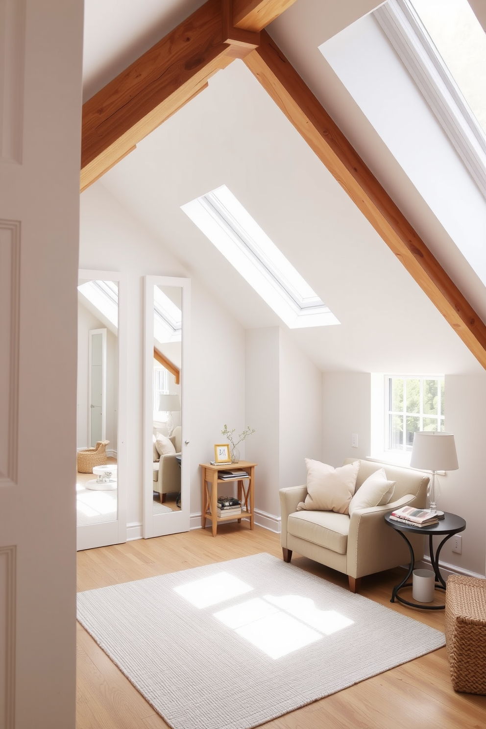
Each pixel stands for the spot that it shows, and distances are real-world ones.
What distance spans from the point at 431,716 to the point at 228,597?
150cm

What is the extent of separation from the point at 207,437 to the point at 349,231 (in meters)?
2.62

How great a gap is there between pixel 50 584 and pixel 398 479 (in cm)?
325

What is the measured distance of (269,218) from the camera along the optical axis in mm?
3801

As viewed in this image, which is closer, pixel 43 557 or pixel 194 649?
pixel 43 557

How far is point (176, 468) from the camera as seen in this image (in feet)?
16.5

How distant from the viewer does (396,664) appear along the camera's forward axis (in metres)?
2.81

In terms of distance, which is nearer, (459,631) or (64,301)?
(64,301)

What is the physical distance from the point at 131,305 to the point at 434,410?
8.81ft

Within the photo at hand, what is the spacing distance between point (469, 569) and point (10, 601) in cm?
343

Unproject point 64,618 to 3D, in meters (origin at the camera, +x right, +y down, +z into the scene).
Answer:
(-0.42, 0.59, 1.29)

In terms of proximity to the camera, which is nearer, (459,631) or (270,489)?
(459,631)

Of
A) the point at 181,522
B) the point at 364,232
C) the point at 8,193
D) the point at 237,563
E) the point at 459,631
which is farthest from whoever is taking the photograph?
the point at 181,522

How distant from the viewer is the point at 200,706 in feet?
8.07

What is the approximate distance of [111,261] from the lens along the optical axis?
476cm

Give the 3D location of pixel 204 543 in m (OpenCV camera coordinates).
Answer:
(-0.33, 1.53, 4.75)

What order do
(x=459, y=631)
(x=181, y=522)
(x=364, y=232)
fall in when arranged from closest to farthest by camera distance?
(x=459, y=631)
(x=364, y=232)
(x=181, y=522)

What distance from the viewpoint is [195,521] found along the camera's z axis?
5.20 m

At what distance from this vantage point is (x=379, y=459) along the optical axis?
4598mm

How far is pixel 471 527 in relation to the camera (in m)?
3.80

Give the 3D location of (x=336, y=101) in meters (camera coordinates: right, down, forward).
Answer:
(0.46, -1.29, 2.71)

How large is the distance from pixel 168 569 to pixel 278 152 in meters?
3.01

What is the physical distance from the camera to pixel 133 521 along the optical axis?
483cm
